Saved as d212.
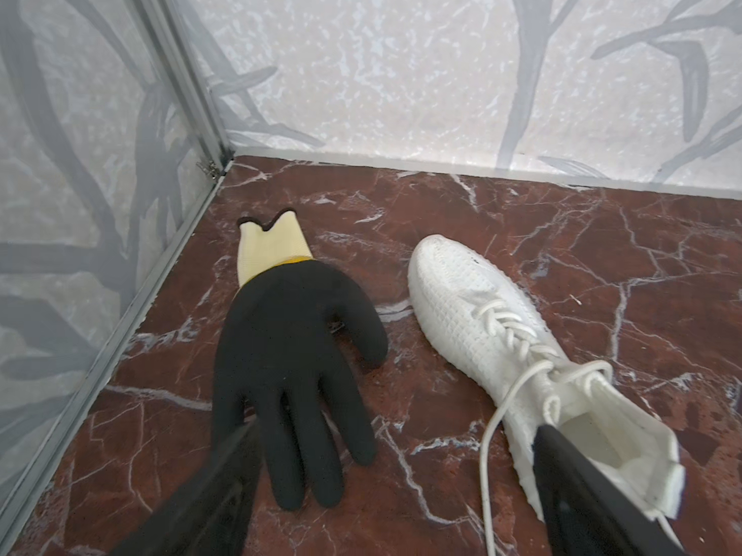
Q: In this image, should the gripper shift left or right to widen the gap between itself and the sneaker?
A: left
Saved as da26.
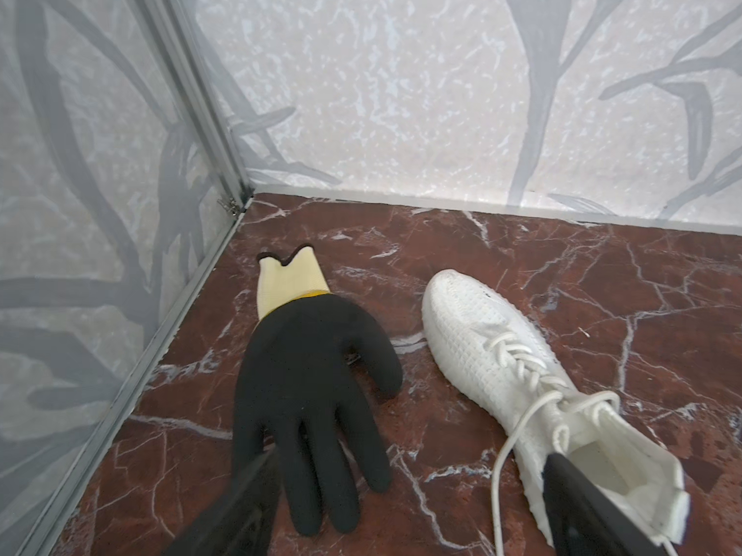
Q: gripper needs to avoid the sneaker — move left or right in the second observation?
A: left
